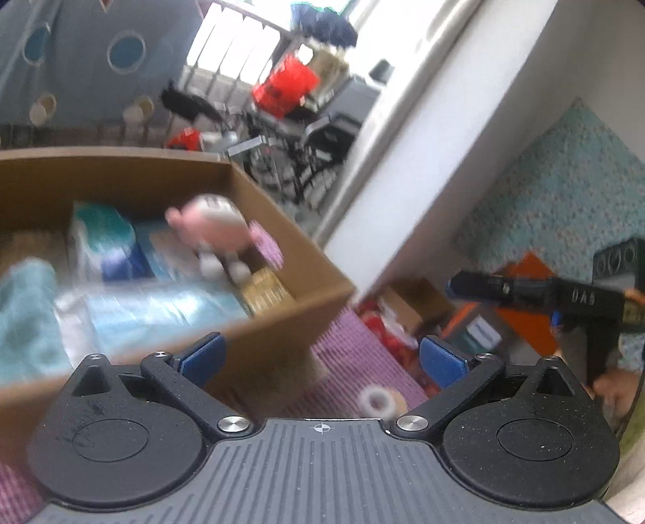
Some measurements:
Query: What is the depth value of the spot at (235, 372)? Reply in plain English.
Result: It's about 23.9 cm away.
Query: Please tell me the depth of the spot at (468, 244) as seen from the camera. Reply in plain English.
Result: The depth is 134.1 cm.
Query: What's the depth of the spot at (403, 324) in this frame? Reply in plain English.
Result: I'd say 110.8 cm.
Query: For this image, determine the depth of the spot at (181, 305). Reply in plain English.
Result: Its depth is about 27.9 cm.
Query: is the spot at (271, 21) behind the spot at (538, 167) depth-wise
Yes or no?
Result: Yes
